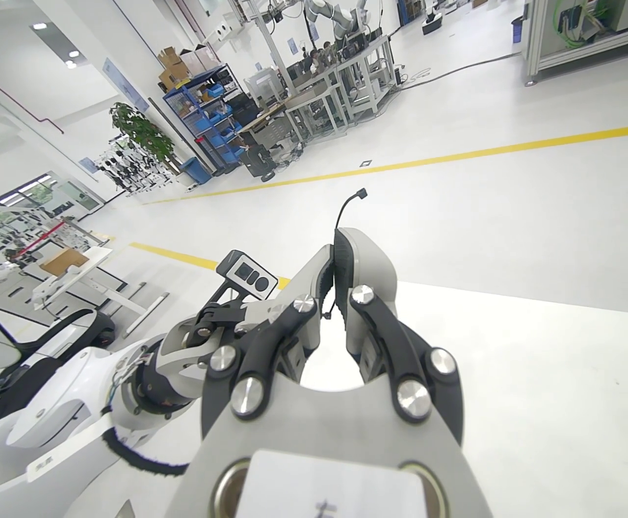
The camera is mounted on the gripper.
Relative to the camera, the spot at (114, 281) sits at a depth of 9.2 feet.
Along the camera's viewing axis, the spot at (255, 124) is 11.7 feet out.
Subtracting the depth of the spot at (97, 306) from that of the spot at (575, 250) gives -5.0 feet.
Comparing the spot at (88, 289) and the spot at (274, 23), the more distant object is the spot at (274, 23).
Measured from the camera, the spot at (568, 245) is 3.4 feet away.
